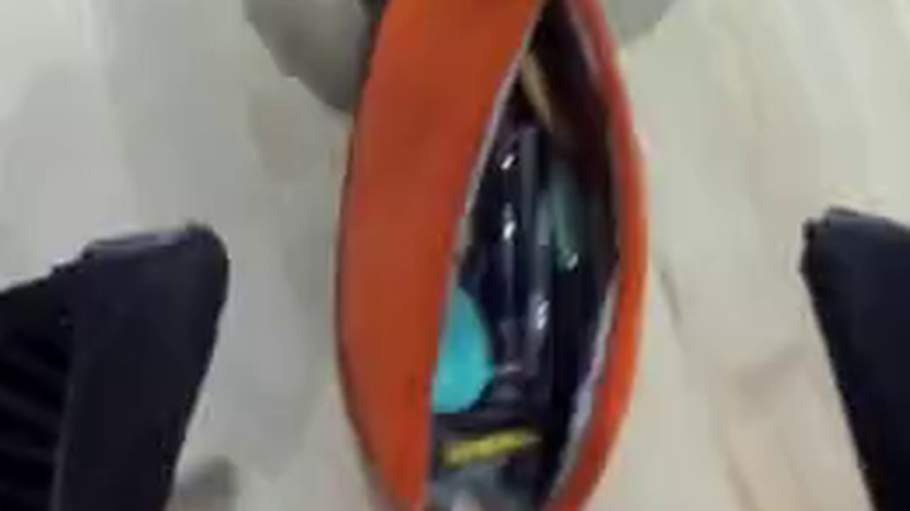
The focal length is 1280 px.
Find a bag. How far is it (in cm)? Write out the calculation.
Position in the image: (467, 390)
Edge pixels: (344, 189), (642, 189)
Span in pixels = 642 - 344 = 298 px
Physical span ~ 9.4 cm
Depth = focal length * physical span / span in pixels = 1280 * 9.4 / 298 = 40.4 cm
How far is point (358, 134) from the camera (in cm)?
41.9
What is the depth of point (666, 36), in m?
0.511
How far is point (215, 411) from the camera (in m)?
0.427
